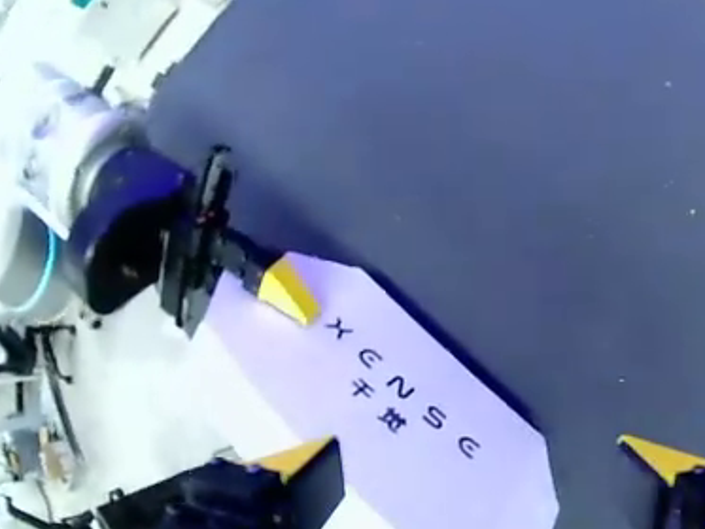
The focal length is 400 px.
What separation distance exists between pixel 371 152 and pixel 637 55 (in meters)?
0.272

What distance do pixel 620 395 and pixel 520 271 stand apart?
0.430 ft

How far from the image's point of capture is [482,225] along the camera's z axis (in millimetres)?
309

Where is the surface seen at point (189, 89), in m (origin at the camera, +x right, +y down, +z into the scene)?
(-0.262, -0.256, 0.522)

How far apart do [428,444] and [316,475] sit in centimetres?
13.3

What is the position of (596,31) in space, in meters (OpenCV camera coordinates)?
(0.212, -0.235, 0.280)

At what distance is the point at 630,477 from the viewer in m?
0.068

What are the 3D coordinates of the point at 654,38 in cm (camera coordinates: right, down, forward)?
(26.5, -23.2, 25.2)

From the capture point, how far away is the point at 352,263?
1.178 ft

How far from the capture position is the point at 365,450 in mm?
187

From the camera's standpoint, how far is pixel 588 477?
0.802 ft

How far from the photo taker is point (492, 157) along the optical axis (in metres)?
0.312

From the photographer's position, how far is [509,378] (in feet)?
0.935

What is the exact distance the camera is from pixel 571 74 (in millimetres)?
288

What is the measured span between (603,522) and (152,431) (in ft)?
6.396

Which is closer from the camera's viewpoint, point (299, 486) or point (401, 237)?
point (299, 486)

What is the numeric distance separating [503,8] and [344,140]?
213mm

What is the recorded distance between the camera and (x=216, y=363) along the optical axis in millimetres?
210

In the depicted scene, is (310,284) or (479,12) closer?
(310,284)

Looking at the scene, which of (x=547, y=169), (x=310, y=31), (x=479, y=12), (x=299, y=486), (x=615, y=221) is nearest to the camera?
(x=299, y=486)

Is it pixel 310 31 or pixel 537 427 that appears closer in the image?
pixel 537 427

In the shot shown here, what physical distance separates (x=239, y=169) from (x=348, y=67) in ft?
0.541

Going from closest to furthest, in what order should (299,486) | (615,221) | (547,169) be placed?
(299,486), (615,221), (547,169)
